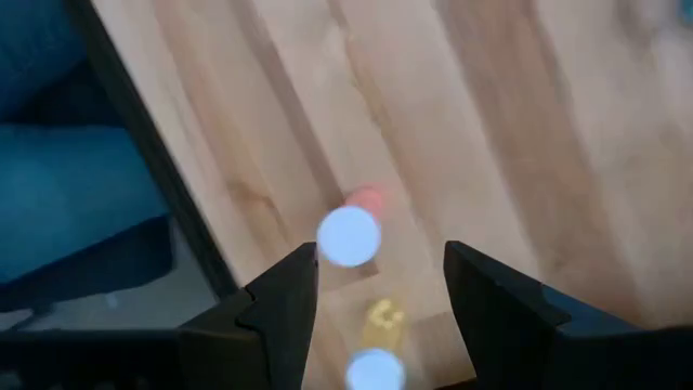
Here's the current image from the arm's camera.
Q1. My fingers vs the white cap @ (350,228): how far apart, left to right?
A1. Left 12 mm

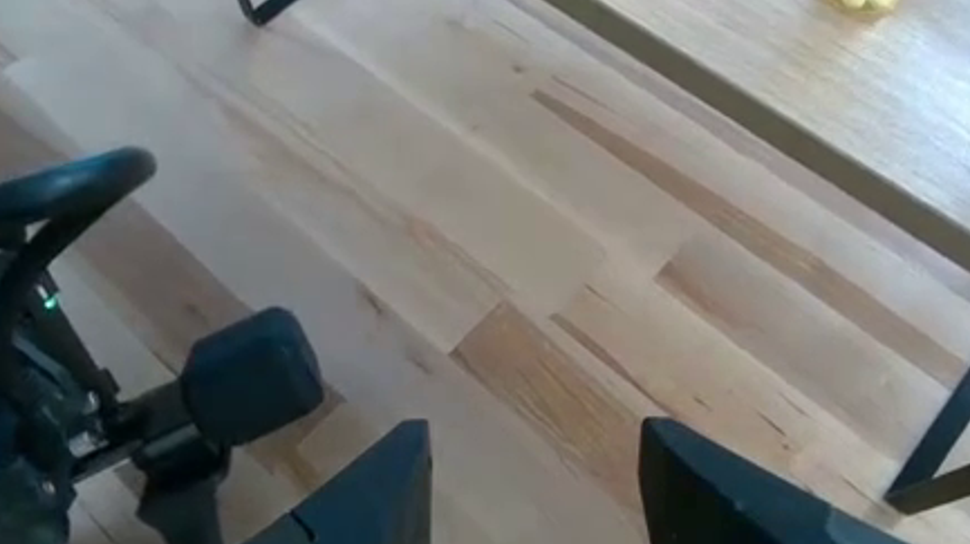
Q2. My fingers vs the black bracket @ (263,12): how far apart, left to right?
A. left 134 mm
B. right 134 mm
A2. A

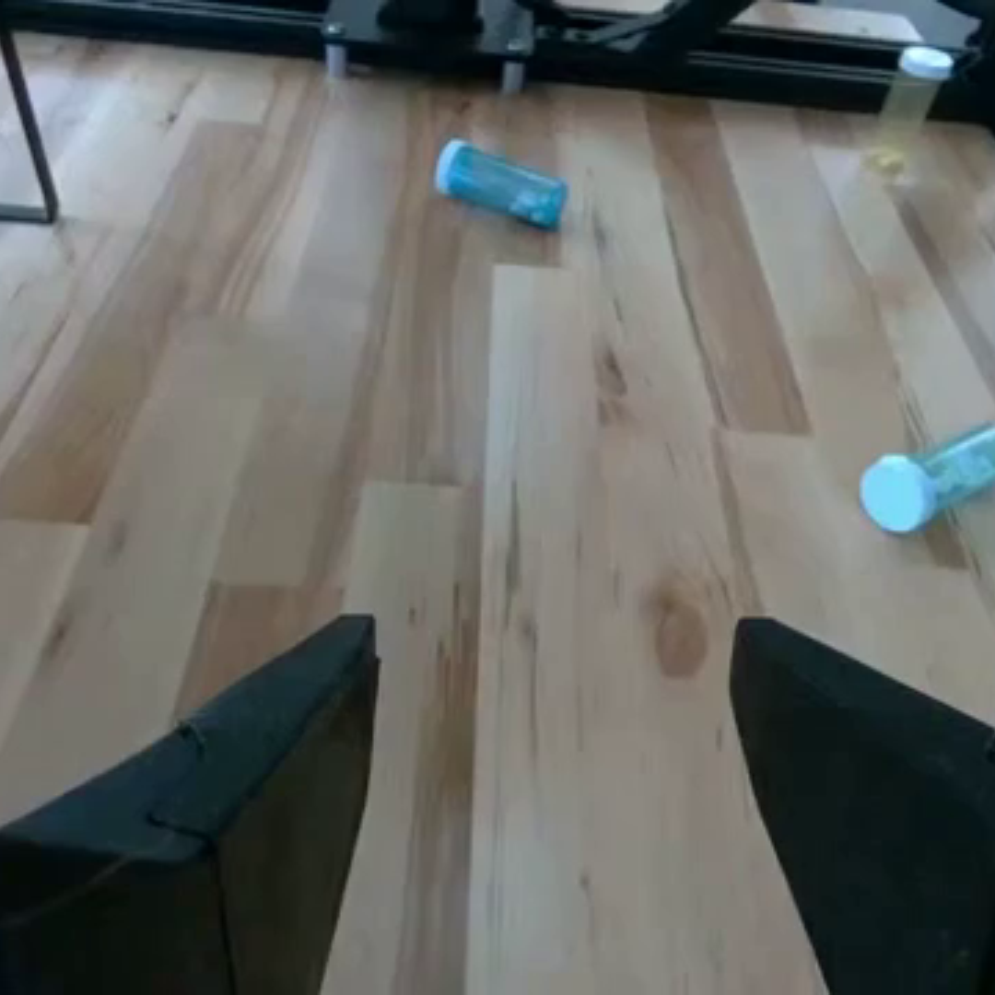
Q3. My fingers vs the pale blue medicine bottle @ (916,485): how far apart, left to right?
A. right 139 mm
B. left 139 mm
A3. A

